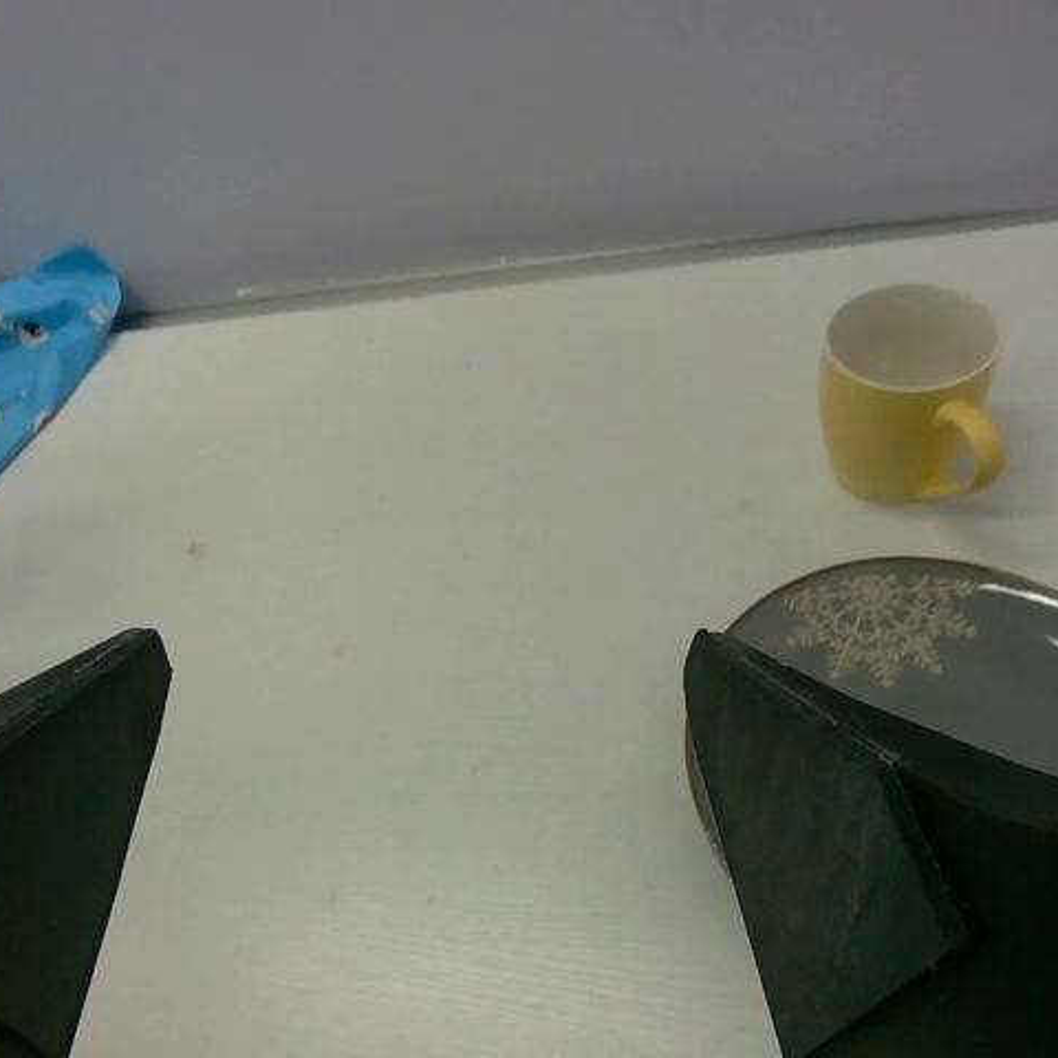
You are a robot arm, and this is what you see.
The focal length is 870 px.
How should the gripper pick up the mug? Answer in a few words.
Gently, by its handle or rim.

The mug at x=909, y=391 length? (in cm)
11.2

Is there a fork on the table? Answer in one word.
No

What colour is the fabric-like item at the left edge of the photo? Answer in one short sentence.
It is bright blue.

